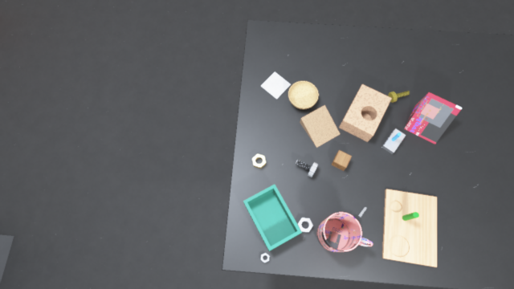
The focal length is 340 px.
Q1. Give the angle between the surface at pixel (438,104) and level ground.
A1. 46°.

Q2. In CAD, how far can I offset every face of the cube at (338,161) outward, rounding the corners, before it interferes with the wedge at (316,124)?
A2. 4.2 cm.

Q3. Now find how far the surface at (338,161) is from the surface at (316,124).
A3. 12.3 cm.

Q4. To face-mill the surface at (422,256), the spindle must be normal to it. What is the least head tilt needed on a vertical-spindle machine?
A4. 0°.

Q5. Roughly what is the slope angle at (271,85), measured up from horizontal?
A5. 0°.

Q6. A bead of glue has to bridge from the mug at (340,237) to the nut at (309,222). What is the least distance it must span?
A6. 1.5 cm.

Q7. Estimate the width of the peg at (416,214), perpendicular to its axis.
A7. 1.4 cm.

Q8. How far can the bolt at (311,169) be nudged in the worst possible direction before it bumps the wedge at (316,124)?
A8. 5.2 cm.

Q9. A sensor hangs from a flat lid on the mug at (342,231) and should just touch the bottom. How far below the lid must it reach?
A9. 10.6 cm.

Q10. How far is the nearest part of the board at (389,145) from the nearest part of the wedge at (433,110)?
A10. 2.3 cm.

